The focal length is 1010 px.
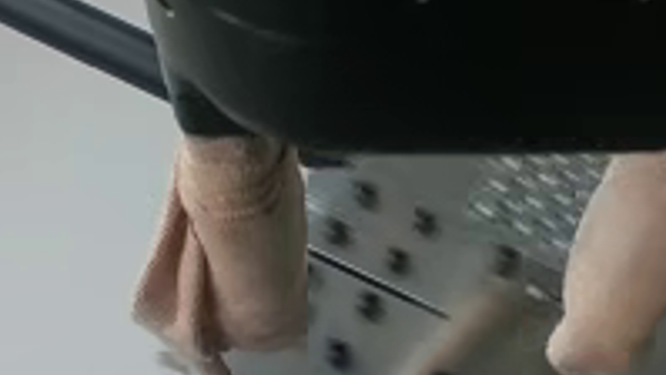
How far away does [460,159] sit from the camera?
19.47 inches

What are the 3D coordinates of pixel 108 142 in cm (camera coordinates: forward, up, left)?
(49.5, 2.1, 10.7)

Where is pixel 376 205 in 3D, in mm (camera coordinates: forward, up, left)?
(459, -8, -20)

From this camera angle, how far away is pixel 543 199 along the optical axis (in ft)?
1.59

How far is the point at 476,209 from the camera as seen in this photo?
47.1 cm

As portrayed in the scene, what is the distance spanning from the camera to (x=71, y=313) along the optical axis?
41.5 centimetres

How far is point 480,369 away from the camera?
1.303ft

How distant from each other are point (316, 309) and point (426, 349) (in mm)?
48

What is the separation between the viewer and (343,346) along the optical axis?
1.300 feet

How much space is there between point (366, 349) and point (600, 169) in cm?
18.1

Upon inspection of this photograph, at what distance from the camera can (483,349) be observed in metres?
0.41

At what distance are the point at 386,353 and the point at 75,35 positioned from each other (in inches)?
10.55

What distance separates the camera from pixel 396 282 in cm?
42.7

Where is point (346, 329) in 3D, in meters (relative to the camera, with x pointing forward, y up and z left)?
(0.405, -0.057, -0.005)

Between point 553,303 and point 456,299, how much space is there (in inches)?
1.67

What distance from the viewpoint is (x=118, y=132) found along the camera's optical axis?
50.2 cm
